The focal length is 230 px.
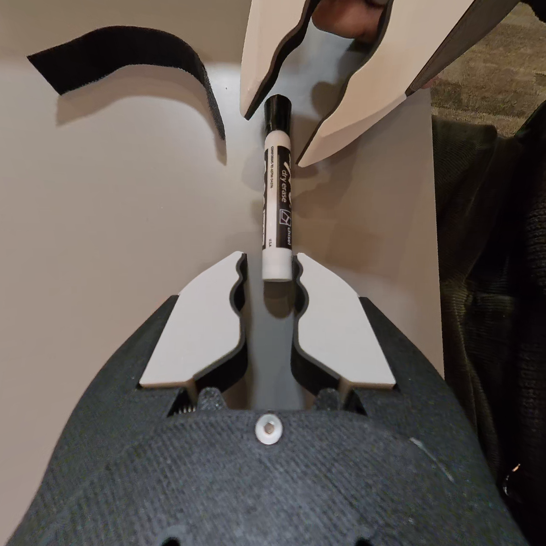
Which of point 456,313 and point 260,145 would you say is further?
point 456,313

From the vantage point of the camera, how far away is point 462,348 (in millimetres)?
191

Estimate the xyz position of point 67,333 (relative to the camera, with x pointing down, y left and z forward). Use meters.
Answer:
(0.035, 0.118, 0.132)

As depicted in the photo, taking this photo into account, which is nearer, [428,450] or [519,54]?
[428,450]

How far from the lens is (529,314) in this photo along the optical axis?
161mm

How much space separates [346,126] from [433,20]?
0.045 meters

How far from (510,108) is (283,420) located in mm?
1669

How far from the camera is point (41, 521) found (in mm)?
41

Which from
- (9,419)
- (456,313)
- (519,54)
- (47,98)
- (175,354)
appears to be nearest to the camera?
(175,354)

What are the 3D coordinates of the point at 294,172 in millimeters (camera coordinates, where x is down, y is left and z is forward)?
(-69, -15, 158)

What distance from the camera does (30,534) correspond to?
0.131ft

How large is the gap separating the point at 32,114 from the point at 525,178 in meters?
0.377

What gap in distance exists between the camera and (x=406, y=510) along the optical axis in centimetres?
4.0

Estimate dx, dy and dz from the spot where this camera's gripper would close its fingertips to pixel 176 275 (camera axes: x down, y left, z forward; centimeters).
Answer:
(1.1, 5.8, -0.3)

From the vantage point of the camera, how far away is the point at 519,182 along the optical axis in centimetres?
20.3

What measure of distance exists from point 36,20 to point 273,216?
21.4 cm

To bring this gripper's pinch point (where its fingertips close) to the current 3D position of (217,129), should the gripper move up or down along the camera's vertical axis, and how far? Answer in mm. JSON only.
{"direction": "up", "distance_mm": 87}

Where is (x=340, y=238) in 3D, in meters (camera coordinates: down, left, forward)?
(-0.023, -0.045, 0.154)

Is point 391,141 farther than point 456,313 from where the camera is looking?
No

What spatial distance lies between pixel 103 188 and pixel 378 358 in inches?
6.99

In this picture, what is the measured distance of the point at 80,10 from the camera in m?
0.159

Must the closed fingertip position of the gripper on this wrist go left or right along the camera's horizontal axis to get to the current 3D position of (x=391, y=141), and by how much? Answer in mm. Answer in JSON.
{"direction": "right", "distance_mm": 88}

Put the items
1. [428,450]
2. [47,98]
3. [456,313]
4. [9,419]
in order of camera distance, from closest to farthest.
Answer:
[428,450]
[9,419]
[47,98]
[456,313]

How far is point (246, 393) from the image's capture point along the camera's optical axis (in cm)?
13.6

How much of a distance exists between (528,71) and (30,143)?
1.882 m

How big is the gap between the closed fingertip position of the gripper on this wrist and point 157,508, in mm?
118

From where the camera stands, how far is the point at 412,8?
90 mm
